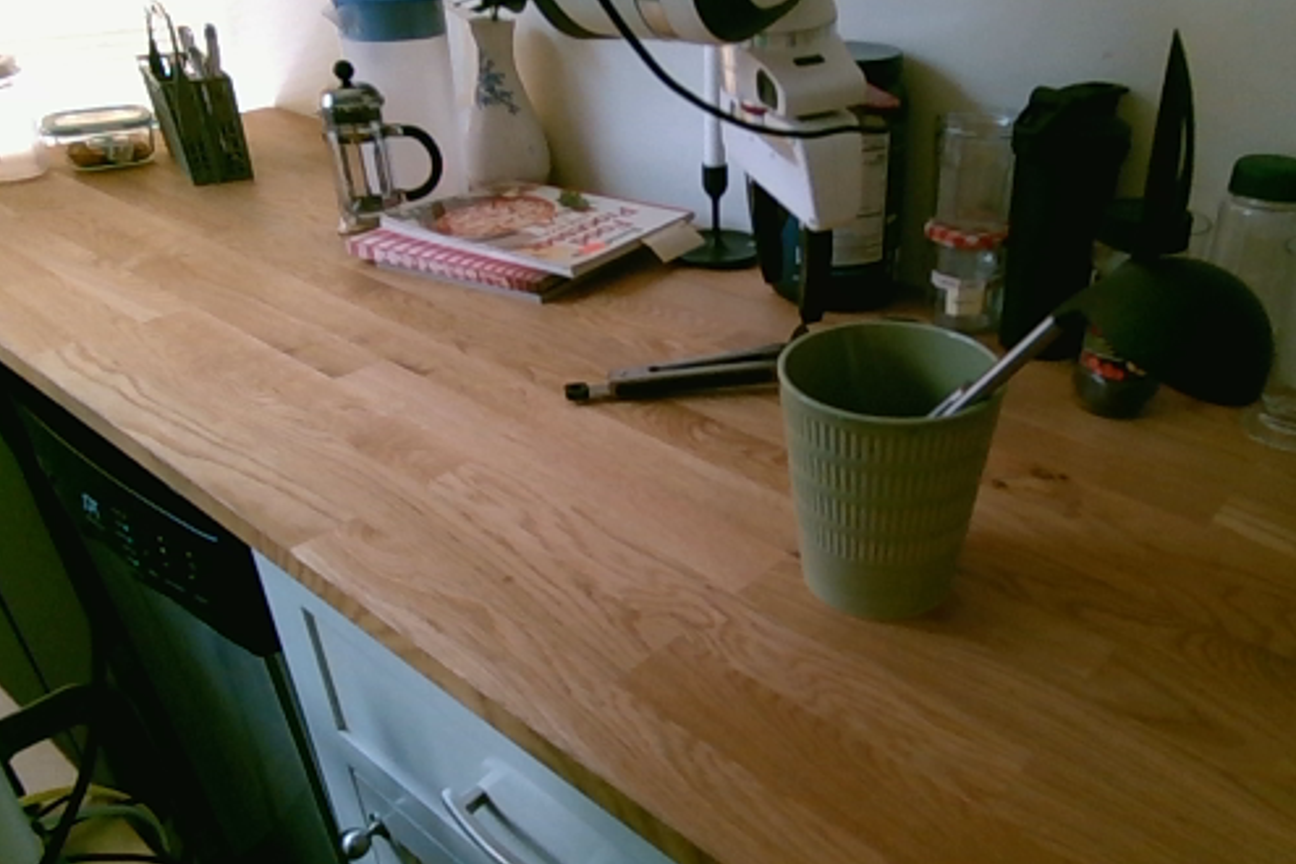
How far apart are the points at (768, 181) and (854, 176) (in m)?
0.096
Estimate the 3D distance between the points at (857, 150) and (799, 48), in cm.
8.1
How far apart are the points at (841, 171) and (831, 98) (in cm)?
4.8
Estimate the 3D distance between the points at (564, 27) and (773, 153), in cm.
16.9
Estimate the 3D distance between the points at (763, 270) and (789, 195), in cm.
13.7
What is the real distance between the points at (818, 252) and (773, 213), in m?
0.098
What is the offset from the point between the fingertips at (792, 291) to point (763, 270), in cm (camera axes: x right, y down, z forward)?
-2.4, -2.2, 2.5
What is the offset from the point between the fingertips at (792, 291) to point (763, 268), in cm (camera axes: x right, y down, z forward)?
-2.4, -2.4, 2.4
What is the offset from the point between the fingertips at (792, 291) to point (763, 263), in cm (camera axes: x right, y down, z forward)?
-2.4, -2.8, 2.1
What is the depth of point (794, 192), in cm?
73.7
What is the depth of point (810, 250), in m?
0.773
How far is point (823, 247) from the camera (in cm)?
77.6
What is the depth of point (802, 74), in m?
0.685
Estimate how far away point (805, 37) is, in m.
0.702
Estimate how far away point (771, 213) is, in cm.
85.4
